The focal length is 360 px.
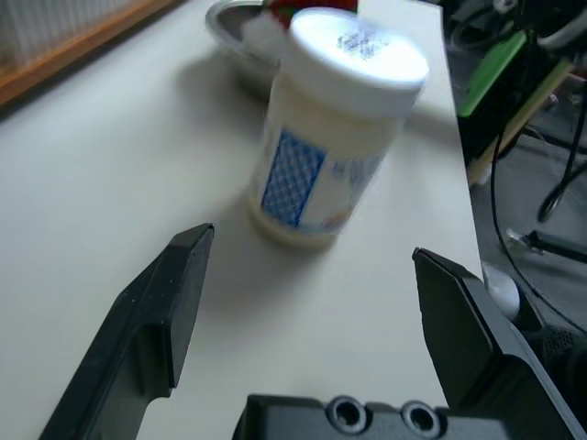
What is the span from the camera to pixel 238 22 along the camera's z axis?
0.311 m

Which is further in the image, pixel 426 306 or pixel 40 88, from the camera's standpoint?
pixel 40 88

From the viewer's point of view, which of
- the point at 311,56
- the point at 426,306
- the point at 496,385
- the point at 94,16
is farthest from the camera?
the point at 94,16

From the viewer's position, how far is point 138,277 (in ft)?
0.252

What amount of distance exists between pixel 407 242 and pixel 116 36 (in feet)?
0.949

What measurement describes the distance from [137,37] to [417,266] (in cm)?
32.0

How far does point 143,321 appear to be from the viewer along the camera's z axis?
0.067m

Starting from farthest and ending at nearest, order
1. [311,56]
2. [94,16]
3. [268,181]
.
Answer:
1. [94,16]
2. [268,181]
3. [311,56]

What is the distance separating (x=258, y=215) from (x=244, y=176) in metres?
0.034

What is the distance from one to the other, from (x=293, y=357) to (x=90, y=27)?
0.891 feet

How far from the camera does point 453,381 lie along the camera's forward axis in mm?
81

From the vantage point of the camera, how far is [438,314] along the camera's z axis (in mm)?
92

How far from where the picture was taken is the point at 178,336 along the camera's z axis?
0.075 m

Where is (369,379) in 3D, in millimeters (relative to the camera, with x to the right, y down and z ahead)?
(33, 70, 159)

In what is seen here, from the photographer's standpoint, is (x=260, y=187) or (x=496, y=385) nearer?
(x=496, y=385)

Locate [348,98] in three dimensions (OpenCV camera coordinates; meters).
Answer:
(0.021, -0.048, 0.141)

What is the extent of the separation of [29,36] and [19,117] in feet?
0.170

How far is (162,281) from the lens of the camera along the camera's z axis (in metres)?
0.076

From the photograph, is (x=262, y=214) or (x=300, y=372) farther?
(x=262, y=214)

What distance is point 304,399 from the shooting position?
0.060 metres

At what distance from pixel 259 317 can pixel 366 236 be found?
0.087m

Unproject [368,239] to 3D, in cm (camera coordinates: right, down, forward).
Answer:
(4.5, 1.1, 21.7)

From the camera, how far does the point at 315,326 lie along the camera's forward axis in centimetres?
17.0
